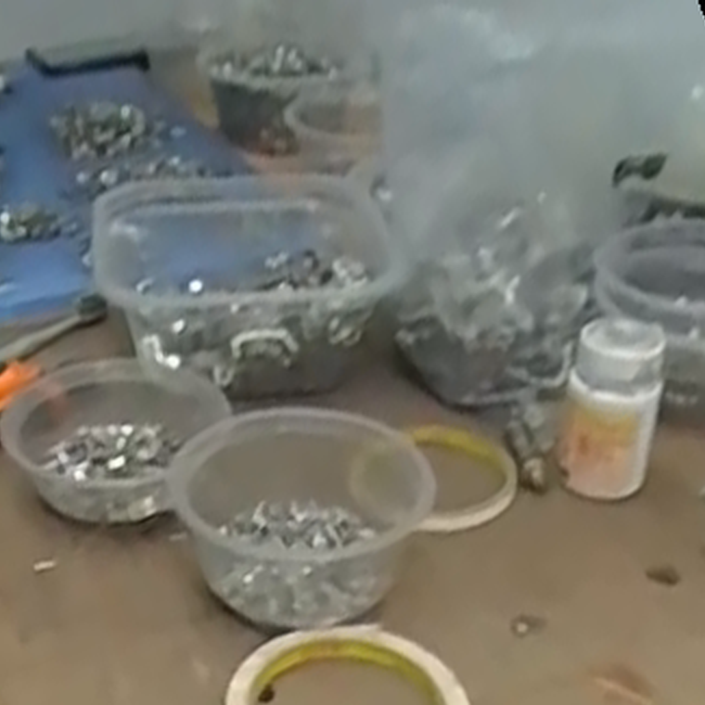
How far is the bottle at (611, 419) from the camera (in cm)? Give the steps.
Endpoints: (629, 318), (594, 499)
Physical span ≈ 9.4 cm
Span in the image = √((629 − 594)² + (499 − 318)²) = 184 px
Focal length ≈ 1260 px
Distance = focal length × physical span ÷ span in the image = 1260 × 9.4 ÷ 184 = 64.4 cm
